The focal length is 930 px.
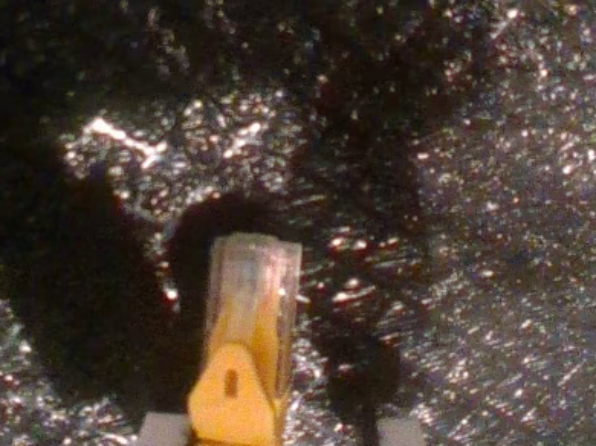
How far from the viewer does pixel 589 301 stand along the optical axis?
0.500 ft

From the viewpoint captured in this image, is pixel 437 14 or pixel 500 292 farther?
pixel 500 292

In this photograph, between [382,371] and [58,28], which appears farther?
[382,371]

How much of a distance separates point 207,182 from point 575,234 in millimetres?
59

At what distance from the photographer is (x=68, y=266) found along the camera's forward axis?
129mm

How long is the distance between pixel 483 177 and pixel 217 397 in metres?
0.050

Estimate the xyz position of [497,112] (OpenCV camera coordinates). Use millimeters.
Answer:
(28, -15, 131)

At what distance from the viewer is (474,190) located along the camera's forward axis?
0.449 ft

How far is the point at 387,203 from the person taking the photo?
0.135m

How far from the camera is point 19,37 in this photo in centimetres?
11.2

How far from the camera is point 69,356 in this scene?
0.447 ft

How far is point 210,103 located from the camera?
0.397 feet

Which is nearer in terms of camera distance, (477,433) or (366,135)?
(366,135)

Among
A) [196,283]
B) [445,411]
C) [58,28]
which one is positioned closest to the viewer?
[58,28]

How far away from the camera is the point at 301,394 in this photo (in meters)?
0.150

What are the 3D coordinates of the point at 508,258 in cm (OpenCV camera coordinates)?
(3.3, 0.6, 14.5)

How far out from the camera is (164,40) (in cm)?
11.6

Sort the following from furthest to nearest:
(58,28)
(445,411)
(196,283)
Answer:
(445,411) > (196,283) > (58,28)

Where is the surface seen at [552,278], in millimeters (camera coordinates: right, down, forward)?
(40, 9, 148)

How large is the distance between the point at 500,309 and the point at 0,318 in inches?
3.01

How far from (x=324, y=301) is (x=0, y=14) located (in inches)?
2.43
